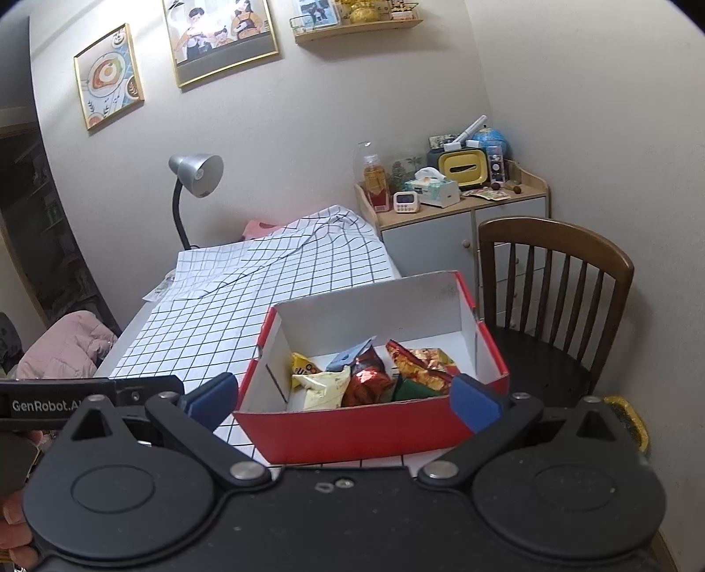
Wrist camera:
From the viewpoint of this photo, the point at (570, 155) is 0.728 meters away.
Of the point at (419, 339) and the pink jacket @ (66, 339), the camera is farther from the pink jacket @ (66, 339).
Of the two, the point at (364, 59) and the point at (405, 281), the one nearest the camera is the point at (405, 281).
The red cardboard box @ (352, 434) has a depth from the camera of 0.314 meters.
